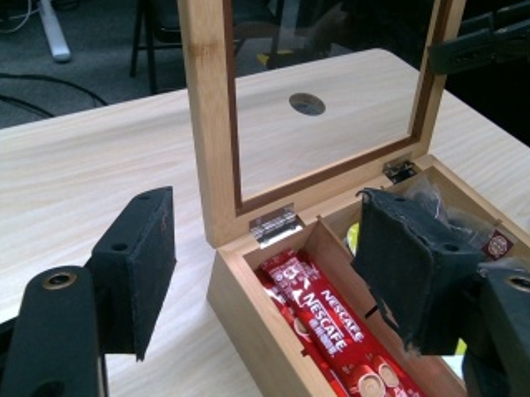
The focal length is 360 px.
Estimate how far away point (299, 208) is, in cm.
26.1
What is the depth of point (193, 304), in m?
0.28
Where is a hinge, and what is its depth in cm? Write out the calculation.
Pixel: (278, 225)
Edges: (269, 212), (280, 238)
Apparent span = sqrt((280 - 269)**2 + (238 - 212)**2) = 28 px
Actual span ~ 1.9 cm
Depth = focal length * actual span / apparent span = 360 * 1.9 / 28 = 24.4 cm
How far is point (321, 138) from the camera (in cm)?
25.4
